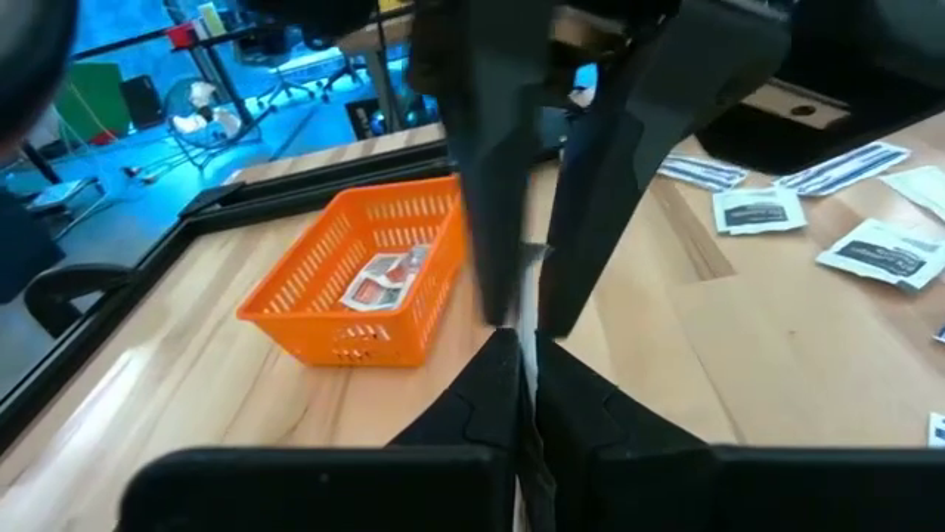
Prompt: Using column numbers that increase to the right, is the column of the thin white packet at column 917, row 183 the bigger number compared with the small white packet at column 756, row 212?
Response: Yes.

Prompt: If the picture were gradually cropped from its right side, which of the thin white packet at column 917, row 183 or the small white packet at column 756, row 212 would survive longer?
Response: The small white packet.

